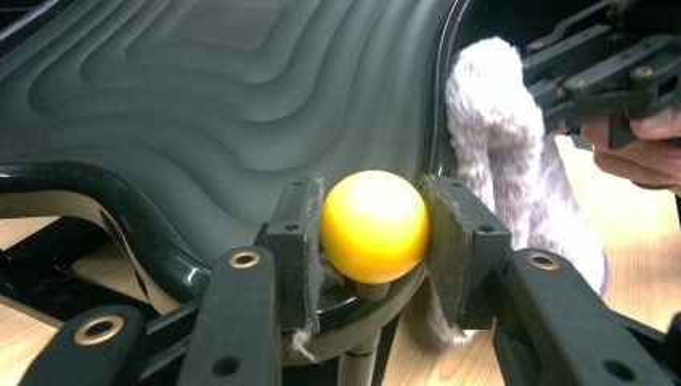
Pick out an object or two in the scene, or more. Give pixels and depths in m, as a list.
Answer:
- yellow ball (373, 225): 0.089 m

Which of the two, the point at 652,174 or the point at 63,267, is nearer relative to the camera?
the point at 652,174

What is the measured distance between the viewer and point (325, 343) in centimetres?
9.7

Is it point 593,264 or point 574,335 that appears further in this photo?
point 593,264

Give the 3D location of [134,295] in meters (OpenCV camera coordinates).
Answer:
(-0.134, 0.067, 0.226)

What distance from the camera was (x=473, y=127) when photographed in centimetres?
15.0

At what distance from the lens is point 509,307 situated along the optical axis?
6.6 cm

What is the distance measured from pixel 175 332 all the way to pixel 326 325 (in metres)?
0.043

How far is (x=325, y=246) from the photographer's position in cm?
9.5

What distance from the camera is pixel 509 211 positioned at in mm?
159

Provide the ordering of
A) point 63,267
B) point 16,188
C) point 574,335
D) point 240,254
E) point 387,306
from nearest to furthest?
point 574,335, point 240,254, point 387,306, point 16,188, point 63,267

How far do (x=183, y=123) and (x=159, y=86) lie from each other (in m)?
0.039

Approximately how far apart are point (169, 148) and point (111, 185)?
39 millimetres

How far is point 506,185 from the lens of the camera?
157mm

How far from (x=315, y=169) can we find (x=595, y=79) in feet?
0.413

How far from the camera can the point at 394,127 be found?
166 mm

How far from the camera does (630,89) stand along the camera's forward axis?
0.144m

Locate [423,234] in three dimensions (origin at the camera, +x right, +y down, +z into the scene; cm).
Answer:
(2.2, 1.1, 9.3)
